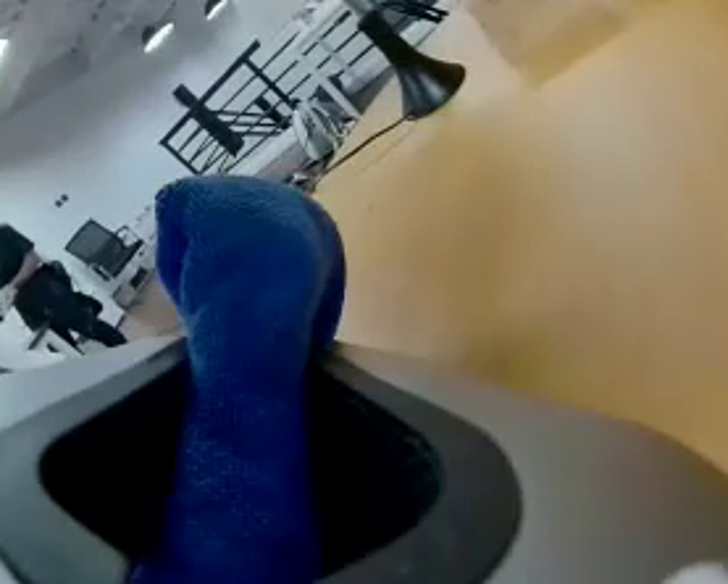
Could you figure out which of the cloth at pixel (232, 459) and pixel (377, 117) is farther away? pixel (377, 117)
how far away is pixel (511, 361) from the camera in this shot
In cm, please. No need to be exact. 23
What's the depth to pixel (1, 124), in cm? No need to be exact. 294
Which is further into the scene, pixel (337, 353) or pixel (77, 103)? pixel (77, 103)
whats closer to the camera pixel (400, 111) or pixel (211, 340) pixel (211, 340)
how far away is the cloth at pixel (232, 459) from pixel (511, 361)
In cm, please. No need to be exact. 19
